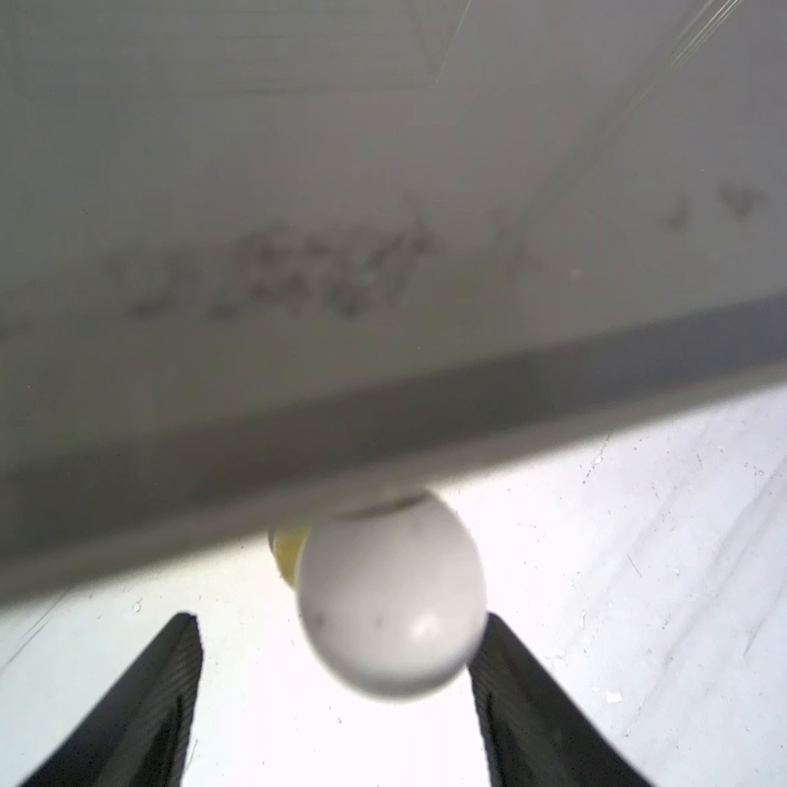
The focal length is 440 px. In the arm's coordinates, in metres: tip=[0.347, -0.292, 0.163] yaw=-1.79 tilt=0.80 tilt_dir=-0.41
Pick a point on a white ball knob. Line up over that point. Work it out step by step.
White ball knob: at (392, 583)
Spot straight below the gripper: (340, 637)
Error right in the picture ≈ -0.001 m
Error up in the picture ≈ 0.013 m
Picture right, in the arm's axes = (cos(yaw), sin(yaw)) = (cos(-1.79), sin(-1.79)) = (-0.217, -0.976)
Picture up, in the arm's axes = (-sin(yaw), cos(yaw)) = (0.976, -0.217)
Move = error right · picture right + error up · picture up = -0.001 · (-0.217, -0.976) + 0.013 · (0.976, -0.217) = (0.013, -0.002) m
Target = tip + move = (0.347, -0.292) + (0.013, -0.002) = (0.360, -0.294) m
Distance to move = √(0.013² + (-0.002)²) = 0.013 m
Already lined up (within 0.02 m)? 0.013 < 0.02, so yes
